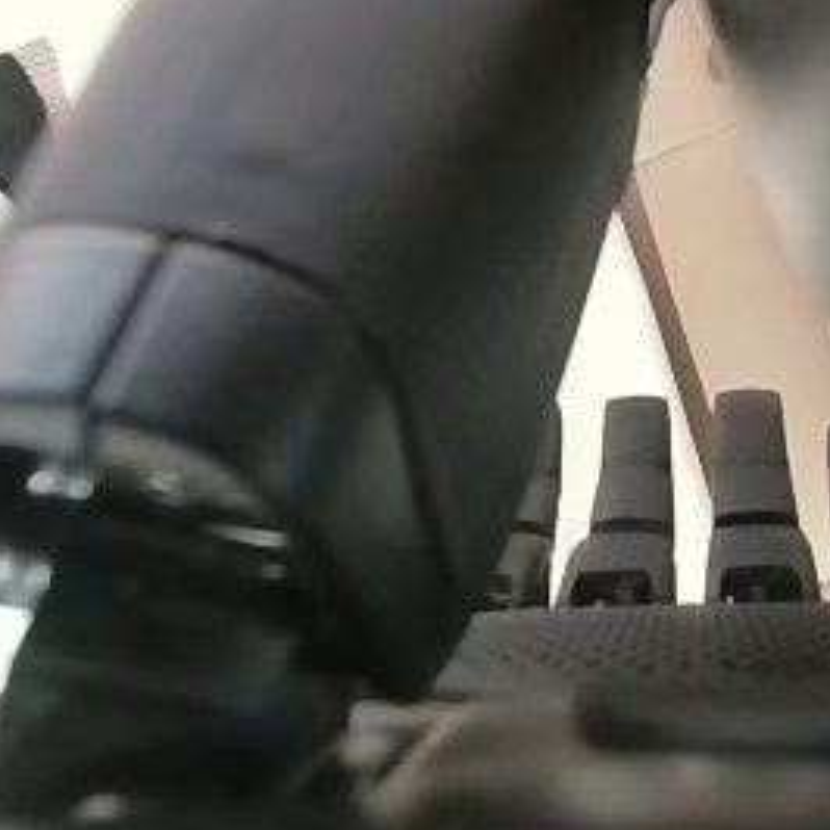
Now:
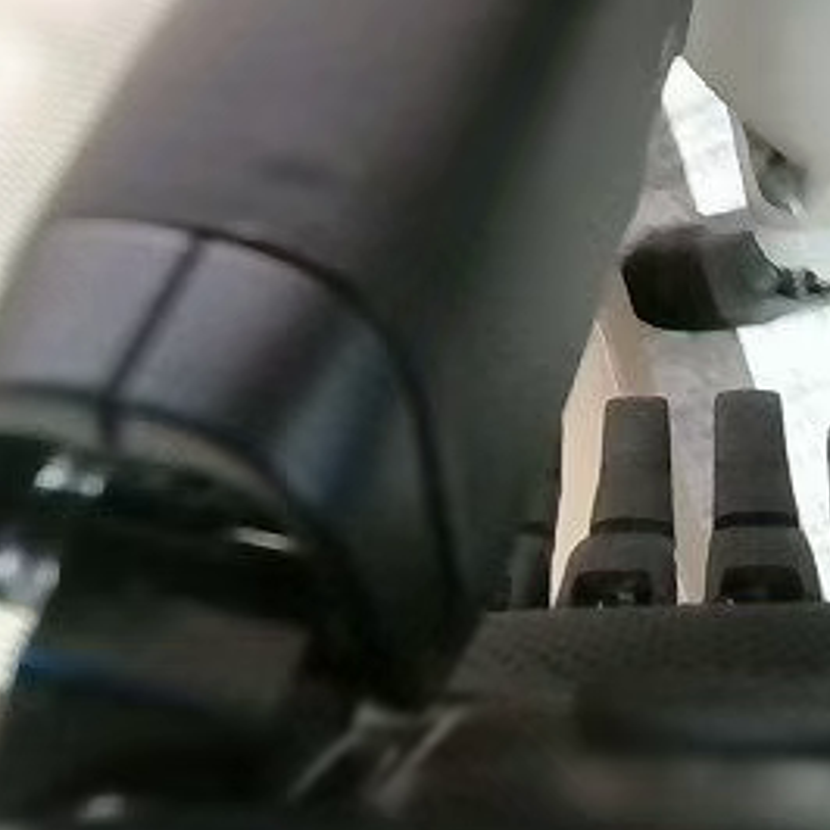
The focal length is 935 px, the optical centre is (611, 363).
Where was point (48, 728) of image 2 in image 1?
on the gripper
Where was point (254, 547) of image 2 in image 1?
on the gripper
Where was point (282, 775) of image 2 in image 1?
on the gripper
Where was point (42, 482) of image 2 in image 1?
on the gripper
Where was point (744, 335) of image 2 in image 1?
out of view
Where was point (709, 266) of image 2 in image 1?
out of view
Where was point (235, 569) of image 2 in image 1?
on the gripper
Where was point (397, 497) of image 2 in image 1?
on the gripper
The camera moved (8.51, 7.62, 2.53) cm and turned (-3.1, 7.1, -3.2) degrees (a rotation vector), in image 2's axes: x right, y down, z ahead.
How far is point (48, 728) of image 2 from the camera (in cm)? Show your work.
In image 1: it moves with the camera, so can't triangulate
Depth by eye ~ 5.3 cm
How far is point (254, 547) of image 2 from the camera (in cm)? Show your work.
In image 1: it moves with the camera, so can't triangulate
Depth by eye ~ 5.5 cm
